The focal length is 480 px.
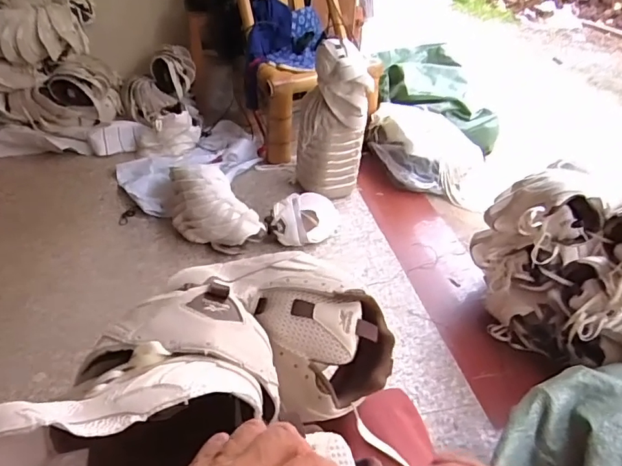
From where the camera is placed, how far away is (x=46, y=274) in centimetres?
129.5

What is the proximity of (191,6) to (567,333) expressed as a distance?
5.752 ft

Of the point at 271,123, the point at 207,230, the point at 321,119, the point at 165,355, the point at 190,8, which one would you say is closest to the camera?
the point at 165,355

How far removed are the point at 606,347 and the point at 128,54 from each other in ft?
6.430

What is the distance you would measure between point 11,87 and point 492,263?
1651 mm

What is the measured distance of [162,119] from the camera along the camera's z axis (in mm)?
1696

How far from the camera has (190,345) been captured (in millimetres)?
342

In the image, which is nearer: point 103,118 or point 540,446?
point 540,446

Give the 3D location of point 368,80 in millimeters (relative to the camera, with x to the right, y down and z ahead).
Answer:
(168, -442, 1403)

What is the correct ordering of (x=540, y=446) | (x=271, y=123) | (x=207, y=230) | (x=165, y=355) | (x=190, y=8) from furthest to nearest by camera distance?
1. (x=190, y=8)
2. (x=271, y=123)
3. (x=207, y=230)
4. (x=540, y=446)
5. (x=165, y=355)

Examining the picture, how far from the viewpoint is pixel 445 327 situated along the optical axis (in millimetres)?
1179

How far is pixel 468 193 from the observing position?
5.549ft

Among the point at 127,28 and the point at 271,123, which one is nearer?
the point at 271,123

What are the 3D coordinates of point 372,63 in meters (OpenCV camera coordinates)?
(0.229, -0.635, 1.810)

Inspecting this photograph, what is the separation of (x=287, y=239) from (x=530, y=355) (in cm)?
66.1

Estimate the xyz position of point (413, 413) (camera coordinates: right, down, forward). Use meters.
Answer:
(0.104, 0.184, 0.492)

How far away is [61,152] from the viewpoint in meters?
1.699

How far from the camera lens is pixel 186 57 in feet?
6.219

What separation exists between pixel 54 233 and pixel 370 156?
3.608 ft

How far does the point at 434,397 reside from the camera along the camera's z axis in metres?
1.014

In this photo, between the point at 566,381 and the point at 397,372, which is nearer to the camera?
the point at 566,381

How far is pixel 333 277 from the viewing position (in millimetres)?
451

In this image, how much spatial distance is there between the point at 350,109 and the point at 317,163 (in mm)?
207
